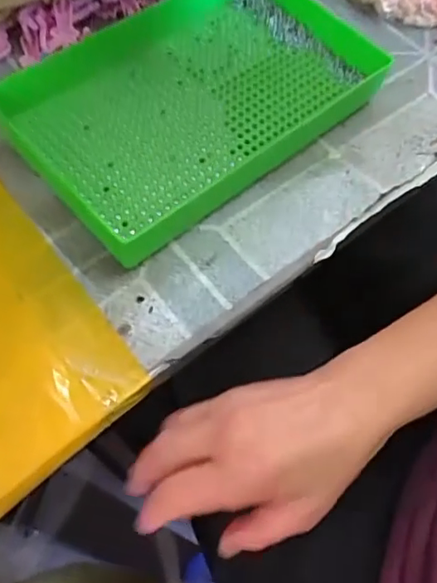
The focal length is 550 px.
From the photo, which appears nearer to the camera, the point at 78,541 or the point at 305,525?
the point at 305,525

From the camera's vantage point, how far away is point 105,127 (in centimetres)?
36.3

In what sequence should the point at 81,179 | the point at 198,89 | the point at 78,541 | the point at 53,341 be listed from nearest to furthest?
the point at 53,341 → the point at 81,179 → the point at 198,89 → the point at 78,541

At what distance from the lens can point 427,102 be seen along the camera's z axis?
1.360 ft

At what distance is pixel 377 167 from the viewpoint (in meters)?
0.381

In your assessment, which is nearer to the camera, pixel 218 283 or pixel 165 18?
pixel 218 283

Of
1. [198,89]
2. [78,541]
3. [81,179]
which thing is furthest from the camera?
[78,541]

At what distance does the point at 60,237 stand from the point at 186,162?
94 millimetres

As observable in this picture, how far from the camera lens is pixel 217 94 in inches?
15.18

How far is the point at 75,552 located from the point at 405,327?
0.683m

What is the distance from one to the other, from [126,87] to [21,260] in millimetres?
144

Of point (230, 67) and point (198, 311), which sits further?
point (230, 67)

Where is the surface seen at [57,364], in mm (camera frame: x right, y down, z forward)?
(-87, 39, 298)

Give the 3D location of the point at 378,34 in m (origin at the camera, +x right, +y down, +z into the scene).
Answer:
(0.131, -0.210, 0.444)

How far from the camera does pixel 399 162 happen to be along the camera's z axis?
1.262 ft

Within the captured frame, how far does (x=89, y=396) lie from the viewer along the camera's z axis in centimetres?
29.3

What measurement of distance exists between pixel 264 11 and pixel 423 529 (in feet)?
1.243

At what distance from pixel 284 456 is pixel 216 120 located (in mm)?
222

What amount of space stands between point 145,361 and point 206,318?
0.043 metres

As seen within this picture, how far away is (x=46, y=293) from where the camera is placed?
319 mm

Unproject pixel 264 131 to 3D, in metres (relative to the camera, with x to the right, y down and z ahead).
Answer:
(0.032, -0.110, 0.374)

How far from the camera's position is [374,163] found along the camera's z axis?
1.253ft

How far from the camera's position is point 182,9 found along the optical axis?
39.6 centimetres
